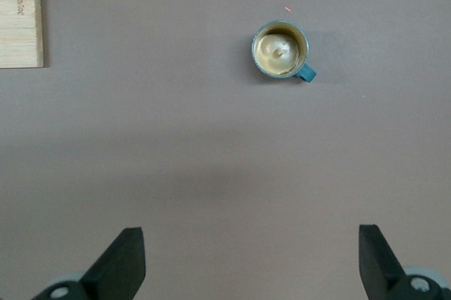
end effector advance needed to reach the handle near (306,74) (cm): 42.0
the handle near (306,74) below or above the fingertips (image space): above
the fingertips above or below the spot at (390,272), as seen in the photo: above
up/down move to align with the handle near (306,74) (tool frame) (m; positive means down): -0.052
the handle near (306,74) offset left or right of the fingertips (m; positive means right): +0.062
